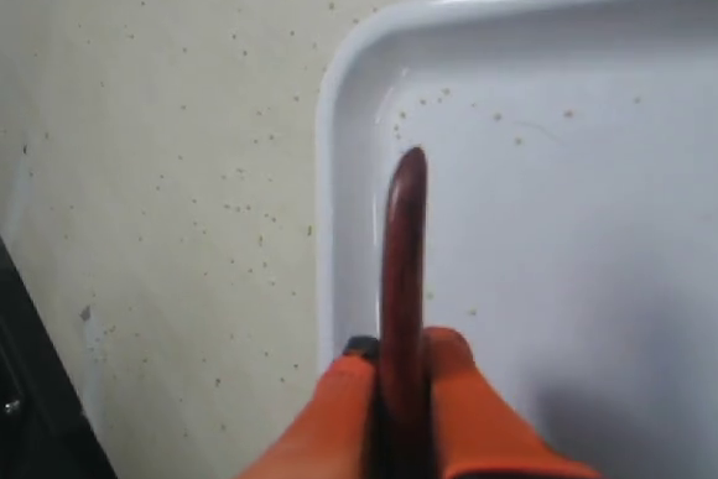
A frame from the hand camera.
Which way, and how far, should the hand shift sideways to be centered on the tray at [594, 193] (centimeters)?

Should be 4.7 centimetres to the right.

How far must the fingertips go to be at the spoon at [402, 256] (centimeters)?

My estimate: 4.4 centimetres.

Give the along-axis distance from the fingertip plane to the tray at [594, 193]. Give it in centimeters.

3.9 centimetres ahead.

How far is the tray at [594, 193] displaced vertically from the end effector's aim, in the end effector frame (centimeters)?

You need 2.7 centimetres up.

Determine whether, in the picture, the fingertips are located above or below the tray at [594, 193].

In the picture, the fingertips are below the tray at [594, 193].

